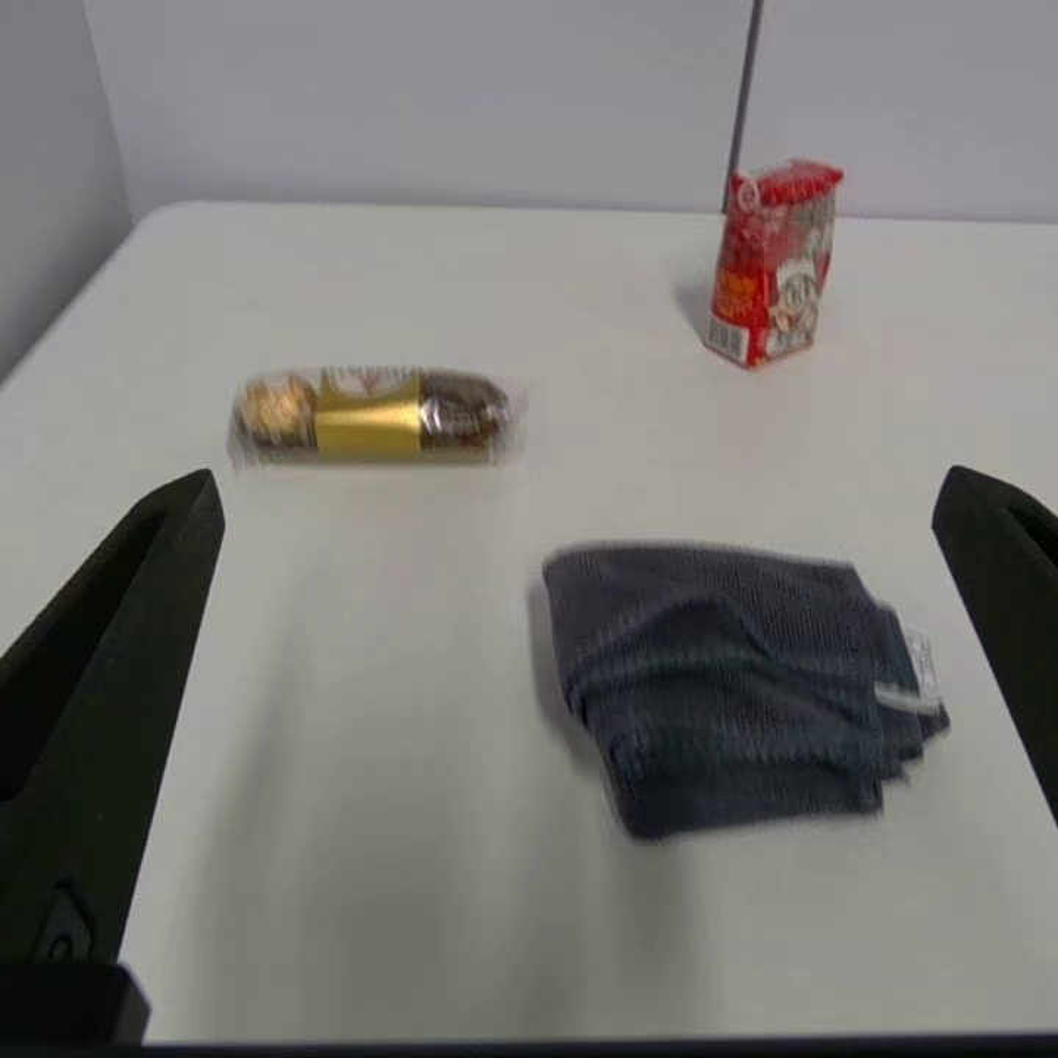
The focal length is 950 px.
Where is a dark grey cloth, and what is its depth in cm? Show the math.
Location: (731, 648)
Endpoints: (566, 699), (909, 657)
Size in pixels = √((909 - 566)² + (699 - 657)²) = 346 px
True size ≈ 10.1 cm
Distance from the camera = focal length · true size / size in pixels = 950 · 10.1 / 346 = 27.7 cm
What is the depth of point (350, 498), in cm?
39.0
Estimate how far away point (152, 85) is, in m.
0.577
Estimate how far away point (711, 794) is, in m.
0.267
